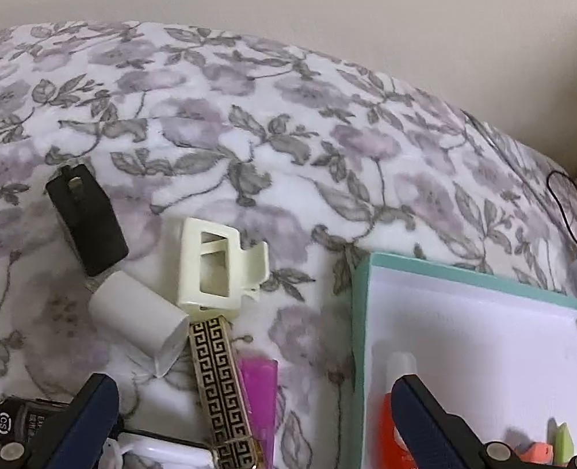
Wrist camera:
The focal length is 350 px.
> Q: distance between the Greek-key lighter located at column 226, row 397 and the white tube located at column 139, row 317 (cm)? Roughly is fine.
6 centimeters
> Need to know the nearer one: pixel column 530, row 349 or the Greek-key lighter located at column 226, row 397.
the Greek-key lighter located at column 226, row 397
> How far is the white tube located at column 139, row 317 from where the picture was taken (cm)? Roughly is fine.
14 centimeters
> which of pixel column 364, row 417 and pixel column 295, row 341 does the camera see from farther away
pixel column 295, row 341
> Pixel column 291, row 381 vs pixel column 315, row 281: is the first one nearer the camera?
yes
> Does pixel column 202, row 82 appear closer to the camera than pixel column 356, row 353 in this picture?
no
